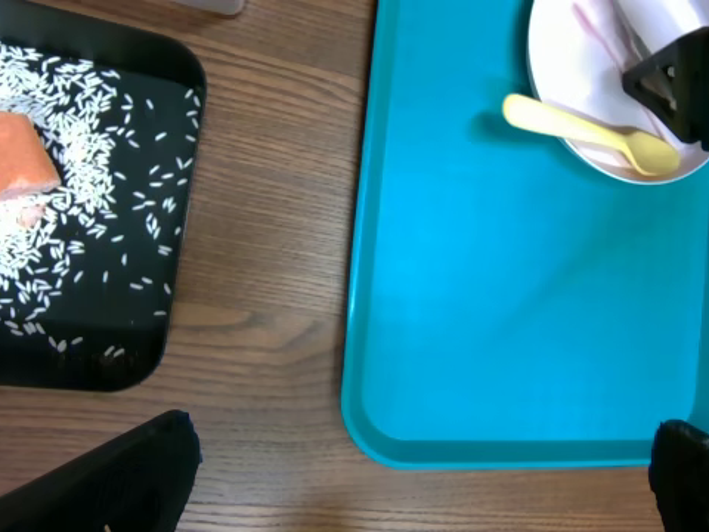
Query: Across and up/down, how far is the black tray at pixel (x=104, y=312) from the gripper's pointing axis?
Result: left 18.4 centimetres; down 7.1 centimetres
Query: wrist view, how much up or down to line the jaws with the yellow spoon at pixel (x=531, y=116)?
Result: up 2.4 centimetres
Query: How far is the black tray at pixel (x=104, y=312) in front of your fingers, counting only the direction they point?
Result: approximately 16.3 centimetres
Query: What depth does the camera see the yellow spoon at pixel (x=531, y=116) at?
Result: approximately 30.7 centimetres
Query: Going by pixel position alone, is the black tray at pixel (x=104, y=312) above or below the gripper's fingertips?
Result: above
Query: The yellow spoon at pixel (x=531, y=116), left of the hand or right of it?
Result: right
